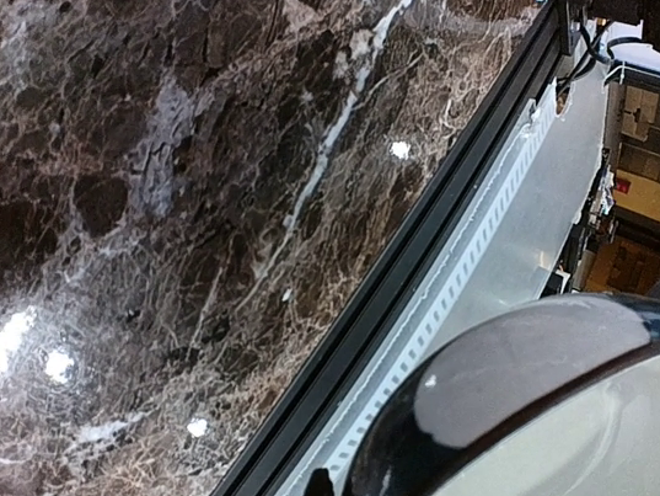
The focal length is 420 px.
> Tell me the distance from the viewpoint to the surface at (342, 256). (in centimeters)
That's 19.0 centimeters.
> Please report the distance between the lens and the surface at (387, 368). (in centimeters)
The surface at (387, 368) sits about 26.6 centimeters away.
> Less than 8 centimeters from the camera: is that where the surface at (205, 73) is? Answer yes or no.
no
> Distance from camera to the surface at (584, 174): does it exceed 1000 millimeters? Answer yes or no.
no
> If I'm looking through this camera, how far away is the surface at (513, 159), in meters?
Close to 0.308 meters.
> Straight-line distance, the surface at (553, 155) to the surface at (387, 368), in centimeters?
The distance is about 32.0 centimeters.
